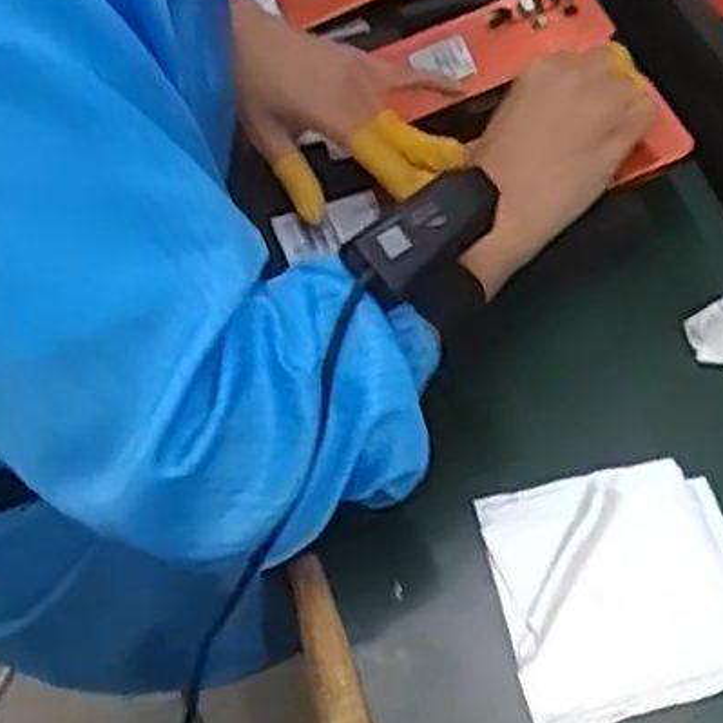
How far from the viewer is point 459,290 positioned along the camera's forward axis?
523mm

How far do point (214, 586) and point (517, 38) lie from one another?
36.0 centimetres

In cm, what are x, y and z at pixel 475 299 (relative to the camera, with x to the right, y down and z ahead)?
(5.4, -2.9, 52.9)

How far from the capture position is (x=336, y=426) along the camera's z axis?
1.480 feet

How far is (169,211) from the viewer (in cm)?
39.9

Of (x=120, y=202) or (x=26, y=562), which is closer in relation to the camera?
(x=120, y=202)

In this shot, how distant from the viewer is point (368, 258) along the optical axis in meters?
0.458

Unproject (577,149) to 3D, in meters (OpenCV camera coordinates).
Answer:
(0.102, -0.101, 0.534)

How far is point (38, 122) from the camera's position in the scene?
0.371 metres

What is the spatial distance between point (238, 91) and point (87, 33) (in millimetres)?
194

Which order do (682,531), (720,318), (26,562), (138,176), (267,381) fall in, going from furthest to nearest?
1. (26,562)
2. (720,318)
3. (682,531)
4. (267,381)
5. (138,176)

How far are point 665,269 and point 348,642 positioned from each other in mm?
241

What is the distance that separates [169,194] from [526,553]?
0.710 ft

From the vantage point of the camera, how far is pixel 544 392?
53.0cm

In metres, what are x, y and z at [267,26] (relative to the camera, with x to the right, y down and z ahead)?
(-0.044, -0.161, 0.555)

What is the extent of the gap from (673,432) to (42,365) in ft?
0.948

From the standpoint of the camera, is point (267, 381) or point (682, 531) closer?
point (267, 381)

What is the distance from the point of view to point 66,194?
15.31 inches

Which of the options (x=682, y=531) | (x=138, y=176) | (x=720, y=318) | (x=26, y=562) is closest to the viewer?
(x=138, y=176)

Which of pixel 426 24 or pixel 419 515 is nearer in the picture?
pixel 419 515

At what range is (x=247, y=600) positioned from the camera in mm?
690

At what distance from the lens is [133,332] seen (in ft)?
1.343

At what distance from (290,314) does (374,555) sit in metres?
0.121
